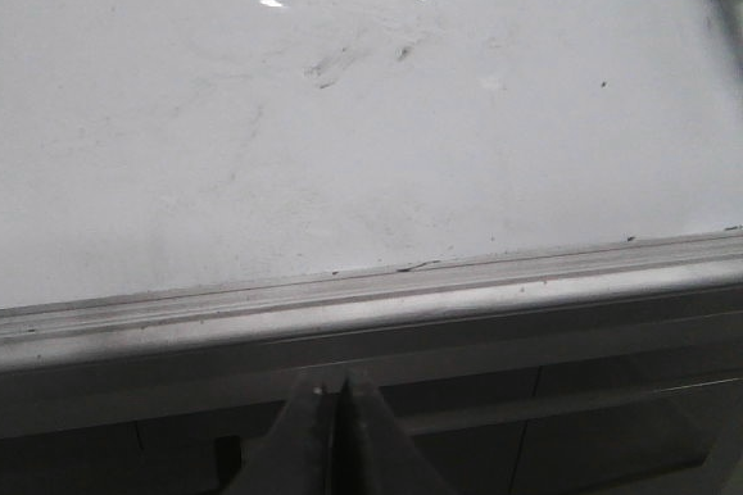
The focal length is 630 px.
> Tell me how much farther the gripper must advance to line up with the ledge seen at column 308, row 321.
0.08 m in the pointing direction.
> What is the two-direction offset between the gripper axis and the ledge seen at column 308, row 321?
It's 0.01 m to the left and 0.02 m down in the gripper's frame.
